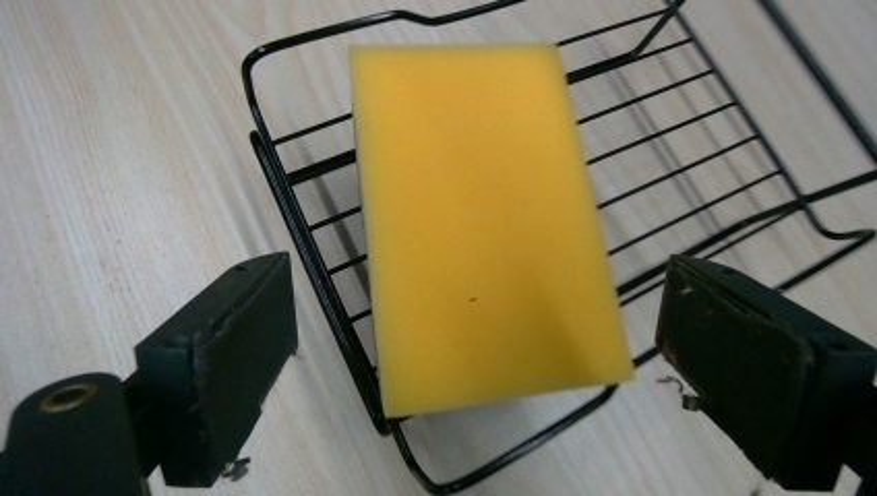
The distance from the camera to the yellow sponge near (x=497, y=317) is 12 cm.
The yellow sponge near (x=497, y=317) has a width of 6 cm.
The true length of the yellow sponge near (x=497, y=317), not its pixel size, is 10 cm.
